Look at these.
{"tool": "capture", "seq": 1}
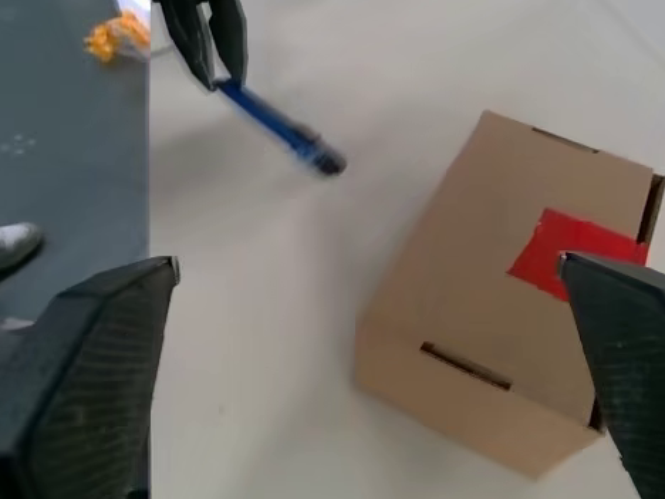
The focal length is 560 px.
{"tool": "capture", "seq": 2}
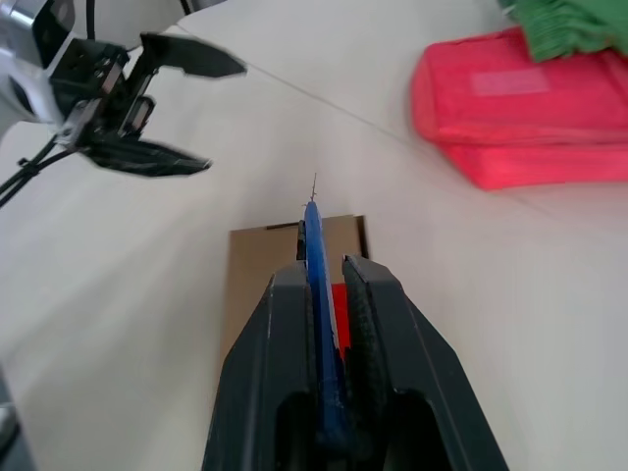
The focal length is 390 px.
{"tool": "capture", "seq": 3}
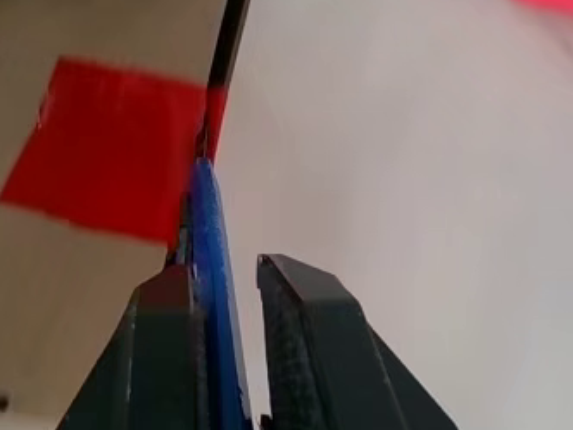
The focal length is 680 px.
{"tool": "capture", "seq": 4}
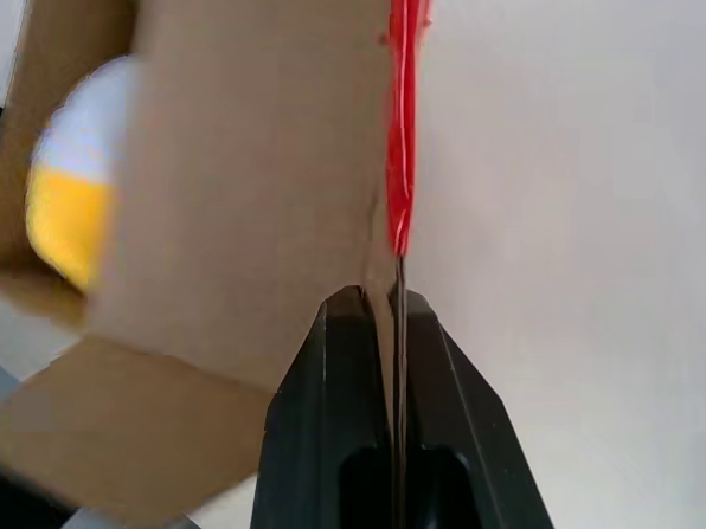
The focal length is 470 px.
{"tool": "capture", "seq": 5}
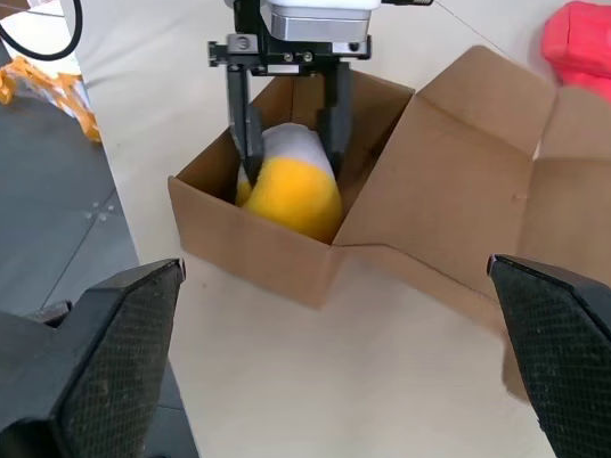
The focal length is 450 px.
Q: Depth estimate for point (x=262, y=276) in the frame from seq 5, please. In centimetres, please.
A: About 25.4cm.
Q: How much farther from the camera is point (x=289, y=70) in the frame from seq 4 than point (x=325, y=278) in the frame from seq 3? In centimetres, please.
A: 3.5cm.
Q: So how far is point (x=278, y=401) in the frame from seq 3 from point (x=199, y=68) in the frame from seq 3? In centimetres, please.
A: About 11.4cm.
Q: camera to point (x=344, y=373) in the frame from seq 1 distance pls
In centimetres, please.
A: About 26.8cm.
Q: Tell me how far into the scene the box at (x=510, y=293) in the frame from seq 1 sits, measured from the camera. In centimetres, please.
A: About 22.6cm.
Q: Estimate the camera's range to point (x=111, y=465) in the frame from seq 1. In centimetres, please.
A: About 7.4cm.
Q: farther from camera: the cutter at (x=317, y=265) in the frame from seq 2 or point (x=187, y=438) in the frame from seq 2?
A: Point (x=187, y=438) in the frame from seq 2.
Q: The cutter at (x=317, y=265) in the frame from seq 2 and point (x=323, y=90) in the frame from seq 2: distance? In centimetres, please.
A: About 40.8cm.
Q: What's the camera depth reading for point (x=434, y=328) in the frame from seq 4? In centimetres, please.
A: About 7.5cm.
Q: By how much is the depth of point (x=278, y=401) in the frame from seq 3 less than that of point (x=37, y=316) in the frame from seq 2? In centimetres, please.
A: 25.8cm.
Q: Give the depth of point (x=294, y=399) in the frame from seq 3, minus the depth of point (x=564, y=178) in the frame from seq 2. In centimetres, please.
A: -25.0cm.
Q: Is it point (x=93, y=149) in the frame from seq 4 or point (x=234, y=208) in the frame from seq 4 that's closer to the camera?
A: Point (x=234, y=208) in the frame from seq 4.
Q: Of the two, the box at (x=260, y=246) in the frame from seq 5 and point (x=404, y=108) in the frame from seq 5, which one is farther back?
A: Point (x=404, y=108) in the frame from seq 5.
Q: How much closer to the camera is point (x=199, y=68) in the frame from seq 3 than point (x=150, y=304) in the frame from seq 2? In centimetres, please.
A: 14.9cm.
